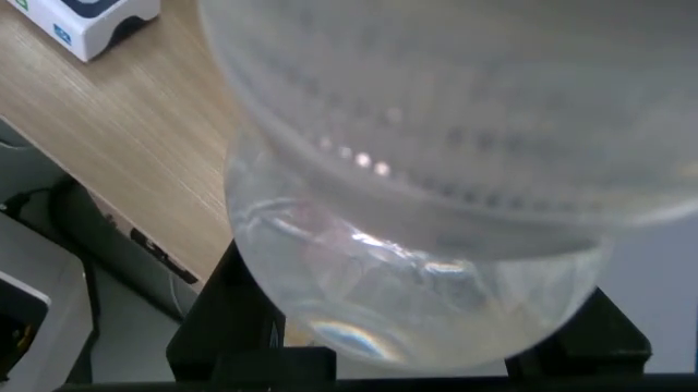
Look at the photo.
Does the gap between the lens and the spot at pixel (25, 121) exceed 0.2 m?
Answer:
Yes
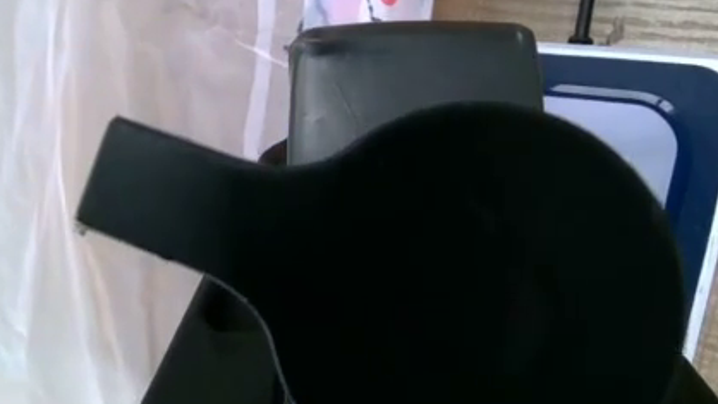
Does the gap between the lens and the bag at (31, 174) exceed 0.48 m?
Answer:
No
